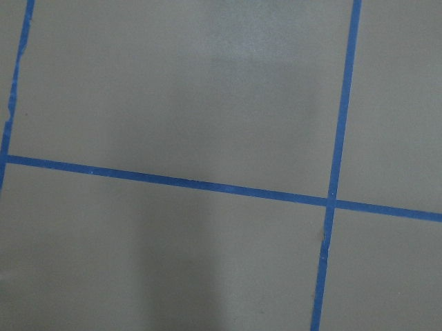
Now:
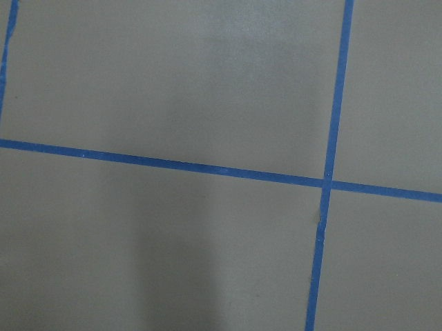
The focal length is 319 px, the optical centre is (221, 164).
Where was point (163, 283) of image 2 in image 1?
[169, 298]
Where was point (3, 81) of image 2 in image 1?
[13, 98]
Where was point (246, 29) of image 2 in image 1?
[253, 51]
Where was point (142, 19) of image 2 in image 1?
[151, 39]
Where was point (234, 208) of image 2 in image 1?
[239, 226]
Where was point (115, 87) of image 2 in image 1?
[124, 106]
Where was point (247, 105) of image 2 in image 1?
[253, 125]
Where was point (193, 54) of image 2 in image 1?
[201, 74]
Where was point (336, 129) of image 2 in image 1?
[340, 150]
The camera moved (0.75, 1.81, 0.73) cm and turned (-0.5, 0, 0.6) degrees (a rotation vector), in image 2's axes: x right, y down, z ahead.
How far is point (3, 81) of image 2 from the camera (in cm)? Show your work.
In image 1: (13, 98)
Lens distortion: small
With the camera's turn undone = (13, 98) rotated by (0.5, 0, -0.6) degrees = (12, 97)
Shift in y = 97 - 81 = 16 px
Pixels from centre = 97 - 164 = -67 px
Depth = (focal length · move down - pixels from centre · move ahead) / shift = (319 · 1.81 - (-67) · 0.73) / 16 = (577.39 - (-48.91)) / 16 = 626.3 / 16 = 39.1 cm
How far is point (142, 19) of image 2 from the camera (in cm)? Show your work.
In image 1: (151, 39)
Lens distortion: small
With the camera's turn undone = (151, 39) rotated by (0.5, 0, -0.6) degrees = (149, 37)
Shift in y = 37 - 19 = 18 px
Pixels from centre = 37 - 164 = -127 px
Depth = (focal length · move down - pixels from centre · move ahead) / shift = (319 · 1.81 - (-127) · 0.73) / 18 = (577.39 - (-92.71)) / 18 = 670.1 / 18 = 37.2 cm
